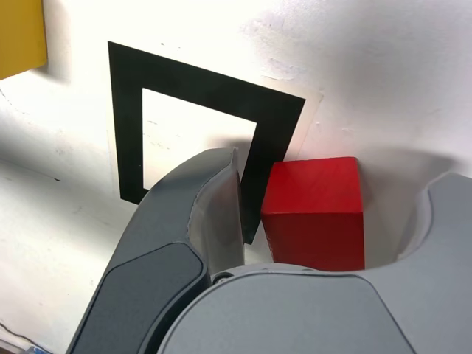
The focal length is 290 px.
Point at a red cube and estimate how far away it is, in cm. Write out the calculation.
Location: (315, 213)
Edge pixels: (262, 218), (363, 213)
Size in the image = √((363 - 262)² + (218 - 213)²) = 101 px
Real size ≈ 3.9 cm
Distance = focal length × real size / size in the image = 290 × 3.9 / 101 = 11.2 cm
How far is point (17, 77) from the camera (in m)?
0.16
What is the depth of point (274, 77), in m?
0.12
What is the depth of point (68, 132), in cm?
17.9
